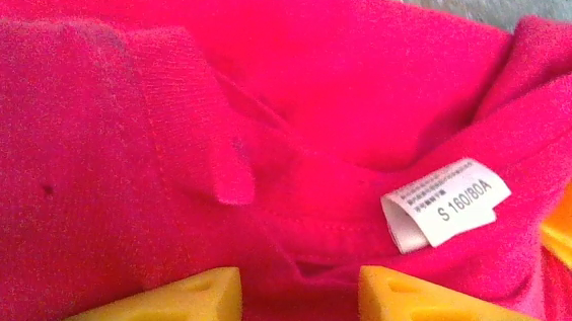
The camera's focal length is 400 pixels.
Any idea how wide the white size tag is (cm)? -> 1.8
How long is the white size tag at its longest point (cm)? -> 3.2
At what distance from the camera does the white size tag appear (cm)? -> 9.8
